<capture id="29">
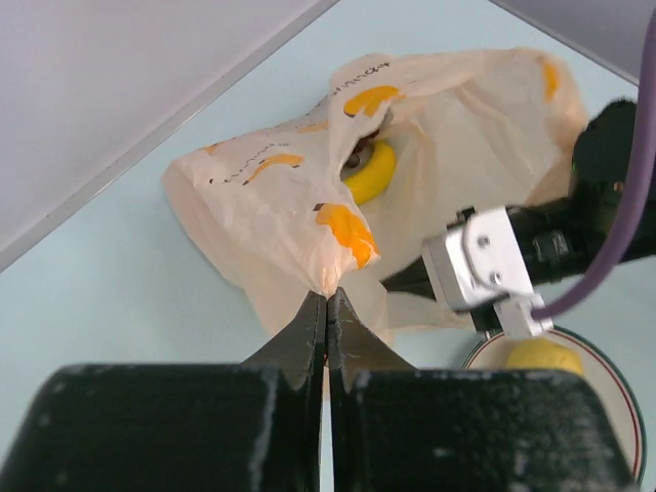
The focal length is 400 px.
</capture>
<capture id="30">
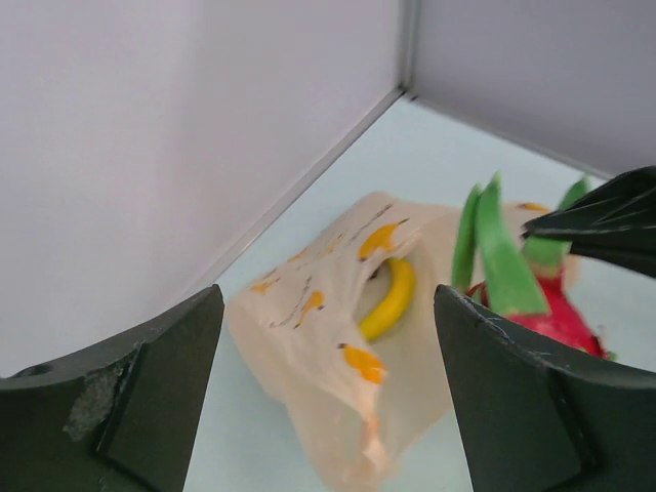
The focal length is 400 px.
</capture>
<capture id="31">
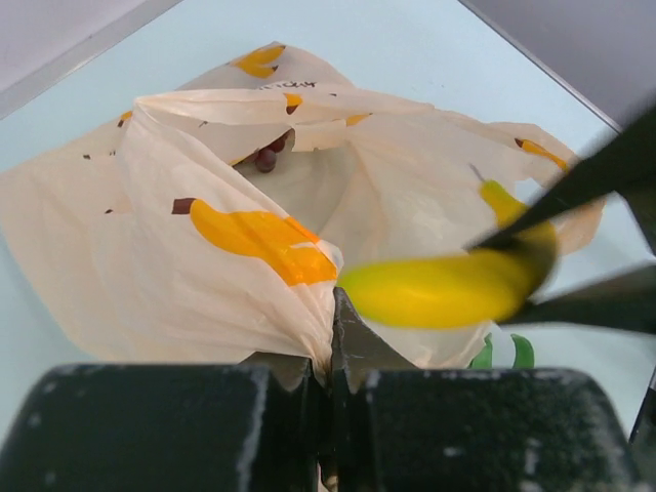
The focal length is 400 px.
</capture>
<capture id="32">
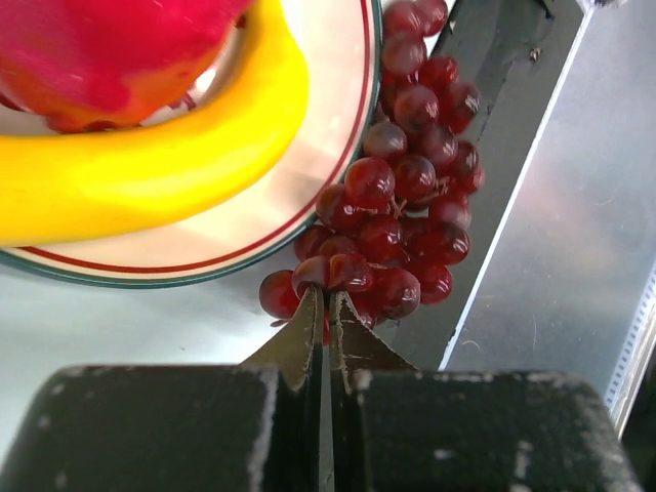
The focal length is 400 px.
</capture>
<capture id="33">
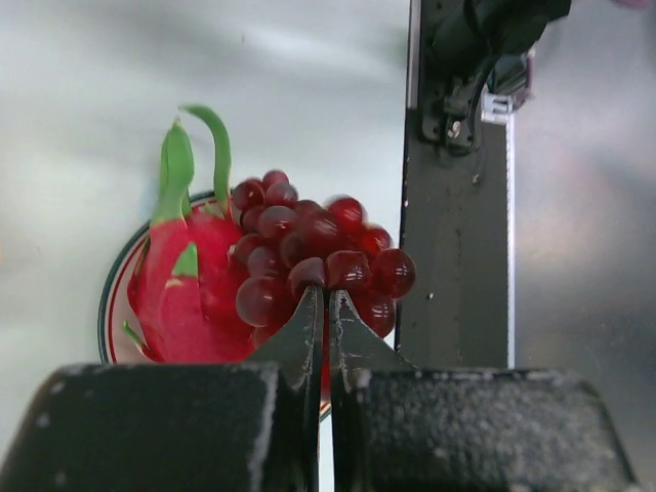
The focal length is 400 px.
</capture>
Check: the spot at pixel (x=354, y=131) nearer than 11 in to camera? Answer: Nope
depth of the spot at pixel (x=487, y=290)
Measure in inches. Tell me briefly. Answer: Maybe 15.5 in.
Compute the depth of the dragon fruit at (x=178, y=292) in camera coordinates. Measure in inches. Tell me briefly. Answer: Close to 8.7 in.
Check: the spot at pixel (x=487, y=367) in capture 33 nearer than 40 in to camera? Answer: Yep
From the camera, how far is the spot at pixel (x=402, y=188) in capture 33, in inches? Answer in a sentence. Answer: It's about 15.2 in away.
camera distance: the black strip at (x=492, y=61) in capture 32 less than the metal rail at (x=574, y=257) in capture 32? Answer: Yep
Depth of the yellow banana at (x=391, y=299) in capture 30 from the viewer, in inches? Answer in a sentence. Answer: That's 23.3 in.
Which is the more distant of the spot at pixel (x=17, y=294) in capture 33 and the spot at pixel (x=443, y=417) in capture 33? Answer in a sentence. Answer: The spot at pixel (x=17, y=294) in capture 33 lies farther out.
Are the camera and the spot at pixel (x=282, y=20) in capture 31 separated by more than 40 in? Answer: Nope
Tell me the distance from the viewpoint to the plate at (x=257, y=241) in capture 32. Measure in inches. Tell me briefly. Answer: 6.9 in, roughly.
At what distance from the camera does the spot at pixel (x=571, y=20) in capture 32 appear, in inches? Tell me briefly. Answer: Somewhere near 12.2 in.
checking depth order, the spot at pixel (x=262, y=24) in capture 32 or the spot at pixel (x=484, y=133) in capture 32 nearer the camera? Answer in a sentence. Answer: The spot at pixel (x=262, y=24) in capture 32 is the nearer one.
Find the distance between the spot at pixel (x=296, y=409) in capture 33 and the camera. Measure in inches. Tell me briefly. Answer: 1.8 in from the camera.
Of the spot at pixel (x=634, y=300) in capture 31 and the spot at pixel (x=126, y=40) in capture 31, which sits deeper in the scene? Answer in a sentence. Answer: The spot at pixel (x=126, y=40) in capture 31 is more distant.
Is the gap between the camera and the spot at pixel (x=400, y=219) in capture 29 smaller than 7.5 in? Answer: Nope
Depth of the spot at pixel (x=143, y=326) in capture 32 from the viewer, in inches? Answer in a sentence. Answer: The spot at pixel (x=143, y=326) in capture 32 sits about 6.9 in away.
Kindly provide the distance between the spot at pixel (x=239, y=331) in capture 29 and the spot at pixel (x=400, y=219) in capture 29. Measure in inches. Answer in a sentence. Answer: My estimate is 8.9 in.
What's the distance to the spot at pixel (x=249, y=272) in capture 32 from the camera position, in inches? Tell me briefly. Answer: Depth: 7.8 in.
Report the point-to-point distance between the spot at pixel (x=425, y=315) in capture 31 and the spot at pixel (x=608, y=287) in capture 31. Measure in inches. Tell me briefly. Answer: Just about 3.0 in.
